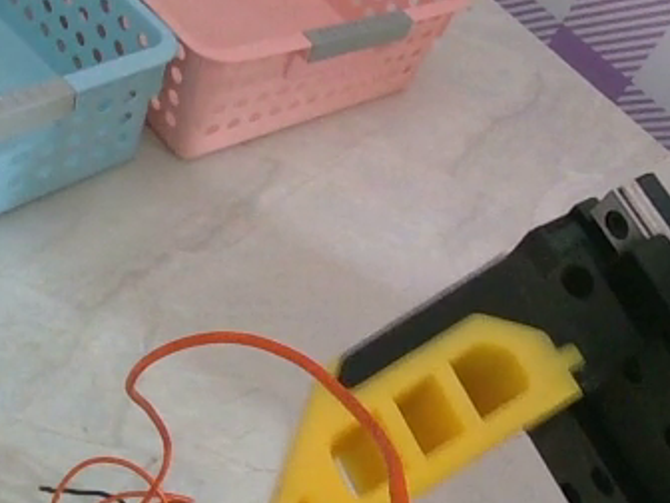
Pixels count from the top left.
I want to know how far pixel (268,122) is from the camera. In this image, the depth of pixel (268,122) is roughly 0.469 m.
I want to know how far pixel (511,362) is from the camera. In this image, the depth of pixel (511,362) is roughly 0.124 m.
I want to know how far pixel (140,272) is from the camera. In this image, the depth of pixel (140,272) is roughly 0.396 m.
